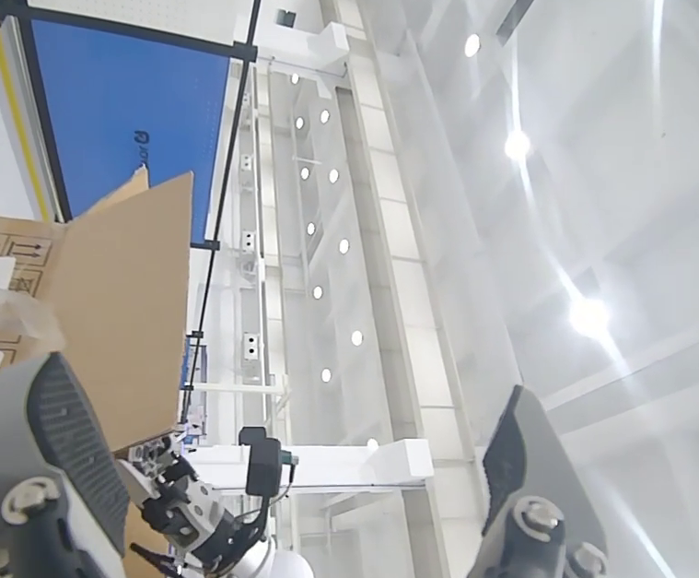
[request] how far behind the spot at (87,185), depth-wise, is the spot at (369,460) in feet? Answer in JSON.
[reply] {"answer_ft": 6.4}
[request] If you measured from the camera, would the spot at (149,99) or the spot at (285,50) be closer? Answer in JSON.
[reply] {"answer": "spot at (149,99)"}
[request] What's the camera's distance to the spot at (87,167) in feet? Answer in JSON.
[reply] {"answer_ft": 8.6}
